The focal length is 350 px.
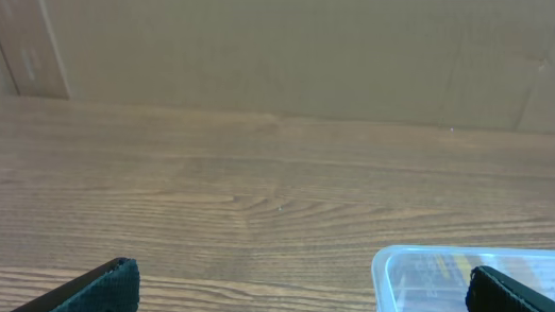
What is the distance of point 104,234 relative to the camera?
0.348 m

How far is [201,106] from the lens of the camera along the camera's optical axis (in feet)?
2.071

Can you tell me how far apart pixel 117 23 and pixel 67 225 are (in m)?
0.357

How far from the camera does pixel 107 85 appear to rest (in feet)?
2.058

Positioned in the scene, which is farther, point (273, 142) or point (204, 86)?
point (204, 86)

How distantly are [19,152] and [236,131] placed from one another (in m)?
0.290

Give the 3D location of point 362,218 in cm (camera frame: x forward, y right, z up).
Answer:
(37.8, 9.4, -6.9)

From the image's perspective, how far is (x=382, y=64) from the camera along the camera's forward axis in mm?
562

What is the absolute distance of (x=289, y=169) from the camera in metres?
0.463

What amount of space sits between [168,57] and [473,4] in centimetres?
49.4

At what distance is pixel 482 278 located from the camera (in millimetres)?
86

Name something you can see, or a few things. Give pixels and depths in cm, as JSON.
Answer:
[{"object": "brown cardboard wall", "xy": [301, 38], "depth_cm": 55.4}]

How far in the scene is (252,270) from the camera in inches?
12.26

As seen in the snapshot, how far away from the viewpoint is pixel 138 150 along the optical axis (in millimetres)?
494

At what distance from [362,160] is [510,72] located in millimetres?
314

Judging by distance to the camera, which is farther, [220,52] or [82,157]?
[220,52]

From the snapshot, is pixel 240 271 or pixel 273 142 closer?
pixel 240 271

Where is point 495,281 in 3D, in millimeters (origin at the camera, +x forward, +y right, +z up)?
(79, 53, -31)
